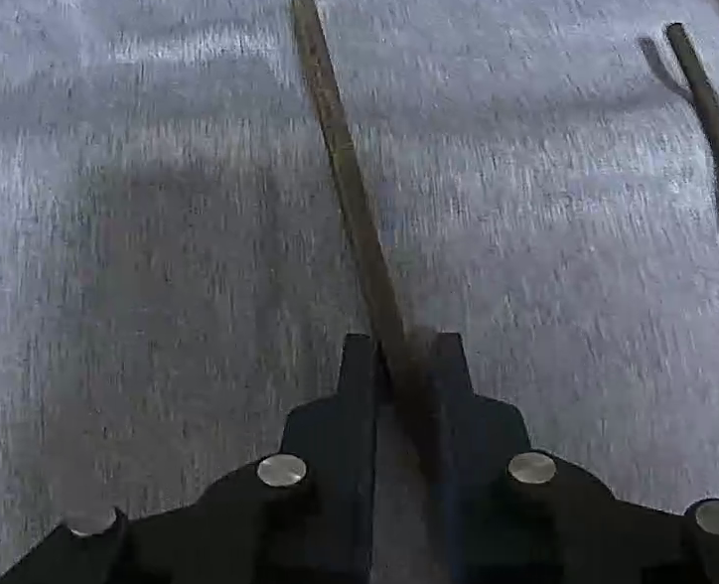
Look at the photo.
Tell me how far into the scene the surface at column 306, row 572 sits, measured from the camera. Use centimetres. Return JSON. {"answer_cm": 7.0}
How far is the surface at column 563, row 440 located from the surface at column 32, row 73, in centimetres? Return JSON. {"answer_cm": 16.8}
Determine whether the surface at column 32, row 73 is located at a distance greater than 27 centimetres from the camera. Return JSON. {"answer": false}
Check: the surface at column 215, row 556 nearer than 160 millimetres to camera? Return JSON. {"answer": true}
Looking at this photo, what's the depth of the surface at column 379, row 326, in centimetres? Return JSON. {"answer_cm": 13.5}
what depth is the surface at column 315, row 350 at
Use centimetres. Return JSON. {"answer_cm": 13.2}
